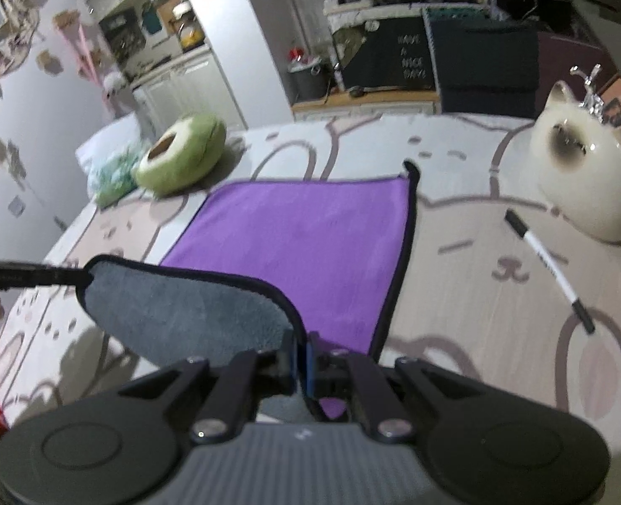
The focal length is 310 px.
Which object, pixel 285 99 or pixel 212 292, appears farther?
pixel 285 99

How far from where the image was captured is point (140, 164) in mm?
483

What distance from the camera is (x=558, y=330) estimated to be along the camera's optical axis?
0.598 ft

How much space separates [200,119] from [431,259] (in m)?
0.451

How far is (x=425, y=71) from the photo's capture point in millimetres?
1621

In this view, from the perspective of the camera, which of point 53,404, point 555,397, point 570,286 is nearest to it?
point 555,397

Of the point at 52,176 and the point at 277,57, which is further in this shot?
the point at 277,57

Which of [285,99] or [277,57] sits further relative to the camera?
[285,99]

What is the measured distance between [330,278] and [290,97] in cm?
211.4

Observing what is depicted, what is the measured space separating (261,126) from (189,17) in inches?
45.82

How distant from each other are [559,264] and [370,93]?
1995 mm

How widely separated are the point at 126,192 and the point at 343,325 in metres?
0.584

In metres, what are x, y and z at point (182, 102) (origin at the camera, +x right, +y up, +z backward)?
(-1.086, 1.299, -2.299)

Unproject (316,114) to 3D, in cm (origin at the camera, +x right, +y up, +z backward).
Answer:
(4.7, 97.8, -206.2)

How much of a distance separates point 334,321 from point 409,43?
6.323 feet

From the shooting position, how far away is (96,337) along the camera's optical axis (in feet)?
1.056

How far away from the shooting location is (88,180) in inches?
22.19

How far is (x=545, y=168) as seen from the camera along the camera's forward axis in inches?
9.91

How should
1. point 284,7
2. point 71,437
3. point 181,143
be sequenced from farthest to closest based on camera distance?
point 284,7 > point 181,143 > point 71,437

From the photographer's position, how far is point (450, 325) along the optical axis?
220 millimetres

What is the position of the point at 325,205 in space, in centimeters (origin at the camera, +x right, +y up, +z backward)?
(1.8, 5.4, -35.5)

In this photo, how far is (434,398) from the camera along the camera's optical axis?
0.064 metres

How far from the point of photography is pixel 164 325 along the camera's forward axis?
0.193 metres
